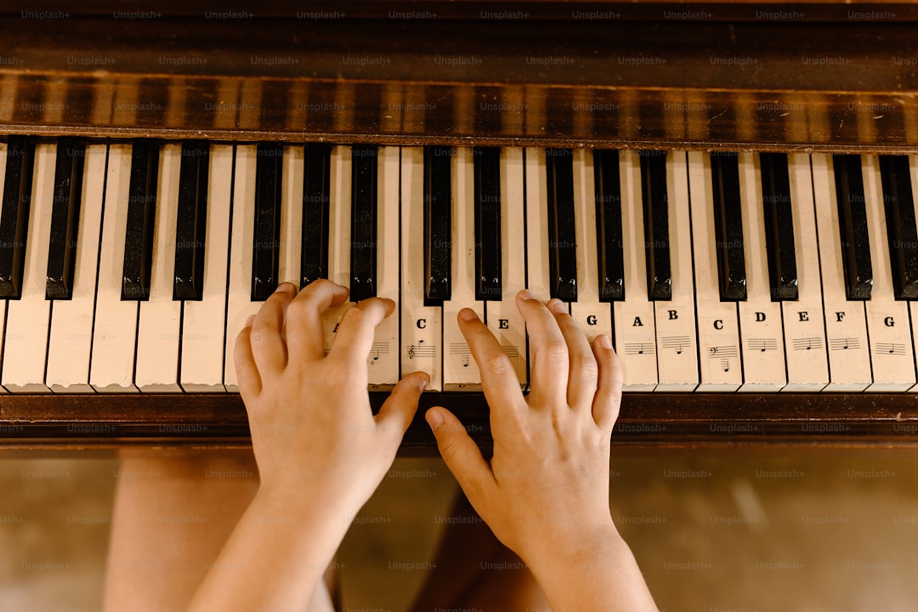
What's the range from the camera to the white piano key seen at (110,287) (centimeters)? Approximately 41.7 centimeters.
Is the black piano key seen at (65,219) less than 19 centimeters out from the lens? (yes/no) No.
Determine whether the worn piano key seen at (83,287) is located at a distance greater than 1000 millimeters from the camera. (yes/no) No.
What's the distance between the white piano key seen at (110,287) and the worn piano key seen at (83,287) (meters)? Approximately 0.014 meters.
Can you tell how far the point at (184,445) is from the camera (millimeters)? Approximately 443 millimeters.
